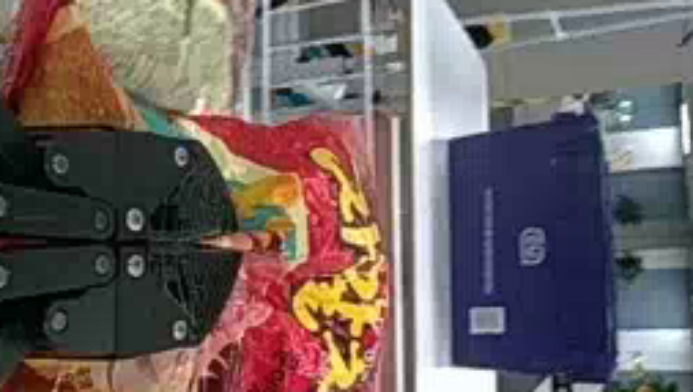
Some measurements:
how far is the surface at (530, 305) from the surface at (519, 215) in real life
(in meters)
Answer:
0.19 m or so.
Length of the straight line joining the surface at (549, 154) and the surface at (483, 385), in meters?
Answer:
Around 0.59 m.
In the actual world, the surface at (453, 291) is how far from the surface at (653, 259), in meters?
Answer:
roughly 8.83 m
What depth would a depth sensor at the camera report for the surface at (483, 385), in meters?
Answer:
Depth: 1.39 m.
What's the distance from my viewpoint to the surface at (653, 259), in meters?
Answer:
Maybe 8.73 m.
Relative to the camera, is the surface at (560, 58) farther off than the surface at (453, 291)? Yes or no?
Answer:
yes
